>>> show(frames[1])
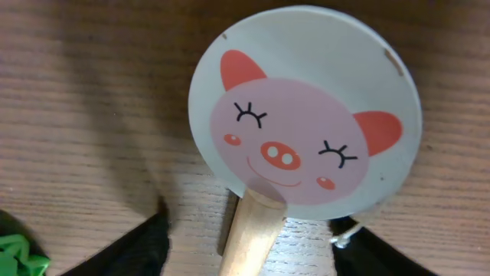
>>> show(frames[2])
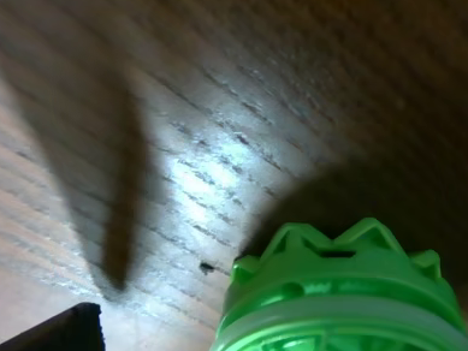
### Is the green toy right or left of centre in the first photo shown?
left

